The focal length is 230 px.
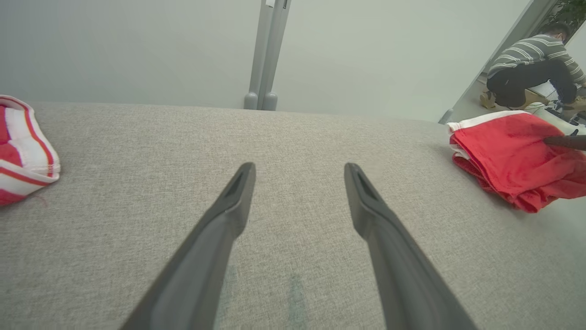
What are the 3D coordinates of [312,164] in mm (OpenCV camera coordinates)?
(24, 9, 262)

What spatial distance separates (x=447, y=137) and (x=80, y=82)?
772mm

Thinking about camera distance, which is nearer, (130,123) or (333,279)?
(333,279)

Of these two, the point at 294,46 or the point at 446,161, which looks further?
the point at 294,46

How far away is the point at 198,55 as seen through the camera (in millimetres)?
498

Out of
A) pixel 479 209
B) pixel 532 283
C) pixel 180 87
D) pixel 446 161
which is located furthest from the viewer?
pixel 180 87

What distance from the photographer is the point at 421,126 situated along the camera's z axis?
1.543 ft

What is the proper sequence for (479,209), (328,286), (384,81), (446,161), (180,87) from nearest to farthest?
(328,286)
(479,209)
(446,161)
(180,87)
(384,81)

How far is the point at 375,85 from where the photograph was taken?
77.4 centimetres

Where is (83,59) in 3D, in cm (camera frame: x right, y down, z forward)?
(-41.0, -19.0, 41.5)

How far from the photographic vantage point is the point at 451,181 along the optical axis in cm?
31.9

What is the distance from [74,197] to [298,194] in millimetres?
177

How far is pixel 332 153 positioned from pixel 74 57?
520 millimetres

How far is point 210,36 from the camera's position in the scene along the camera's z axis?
0.48m

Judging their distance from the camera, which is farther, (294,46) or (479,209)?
(294,46)

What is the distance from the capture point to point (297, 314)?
144mm

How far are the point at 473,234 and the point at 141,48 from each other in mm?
633

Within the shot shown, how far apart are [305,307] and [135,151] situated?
197 mm

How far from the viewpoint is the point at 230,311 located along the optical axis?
136 mm

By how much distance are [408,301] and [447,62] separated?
102.6 cm

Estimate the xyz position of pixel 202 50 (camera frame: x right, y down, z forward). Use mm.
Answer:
(-204, -239, 494)

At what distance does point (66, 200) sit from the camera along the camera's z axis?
0.494 feet

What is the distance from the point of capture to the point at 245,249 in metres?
0.17
